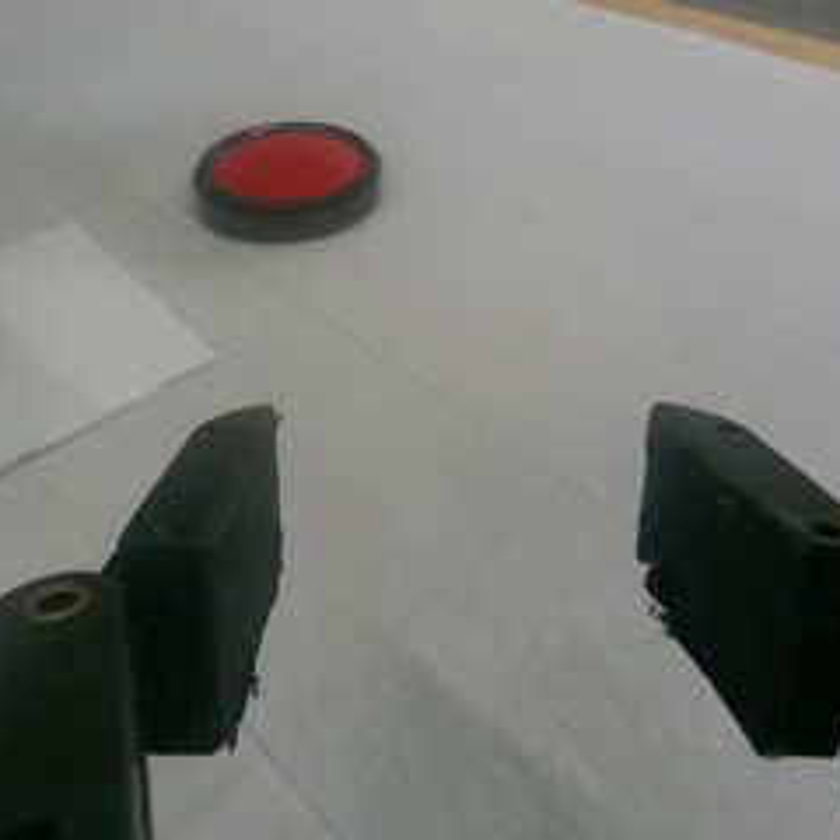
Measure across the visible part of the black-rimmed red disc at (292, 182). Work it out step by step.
True size: about 6.4 cm
Endpoints: (197, 182), (376, 182)
Size in pixels = 376 - 197 = 179 px
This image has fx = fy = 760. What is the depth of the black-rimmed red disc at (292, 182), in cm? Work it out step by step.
Distance from the camera = focal length * true size / size in pixels = 760 * 6.4 / 179 = 27.2 cm
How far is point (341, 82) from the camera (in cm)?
36.1
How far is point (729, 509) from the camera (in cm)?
7.8
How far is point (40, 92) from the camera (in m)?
0.36
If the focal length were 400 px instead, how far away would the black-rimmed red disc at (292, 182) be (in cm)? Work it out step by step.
Distance from the camera = focal length * true size / size in pixels = 400 * 6.4 / 179 = 14.3 cm
